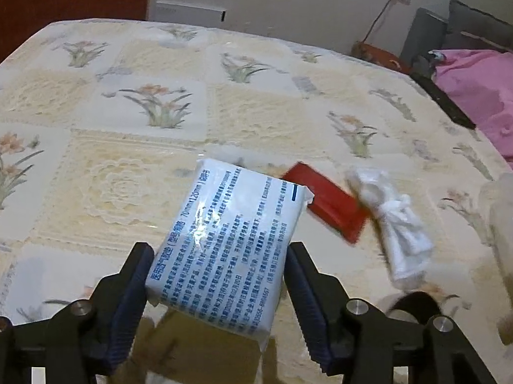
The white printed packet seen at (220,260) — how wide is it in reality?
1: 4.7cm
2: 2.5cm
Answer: 1
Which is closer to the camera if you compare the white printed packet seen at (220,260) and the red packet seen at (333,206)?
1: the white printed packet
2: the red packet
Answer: 1
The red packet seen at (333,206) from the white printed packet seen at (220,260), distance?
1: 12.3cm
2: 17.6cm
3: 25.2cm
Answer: 1
